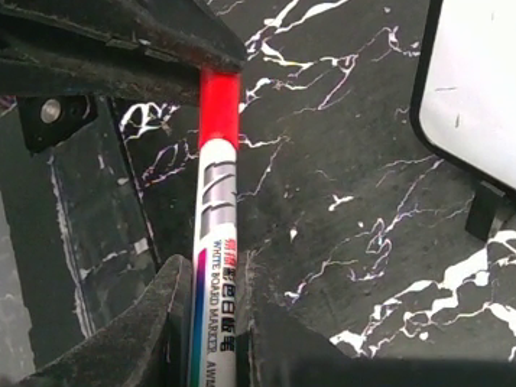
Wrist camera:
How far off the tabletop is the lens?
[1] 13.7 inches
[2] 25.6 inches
1
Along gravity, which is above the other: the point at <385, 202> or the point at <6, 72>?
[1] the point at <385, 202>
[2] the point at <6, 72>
2
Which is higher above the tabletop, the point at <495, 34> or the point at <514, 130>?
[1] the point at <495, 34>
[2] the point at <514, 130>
1
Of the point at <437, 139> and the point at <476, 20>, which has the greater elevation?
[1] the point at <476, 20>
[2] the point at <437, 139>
1
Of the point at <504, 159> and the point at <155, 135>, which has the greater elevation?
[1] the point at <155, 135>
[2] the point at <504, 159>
2
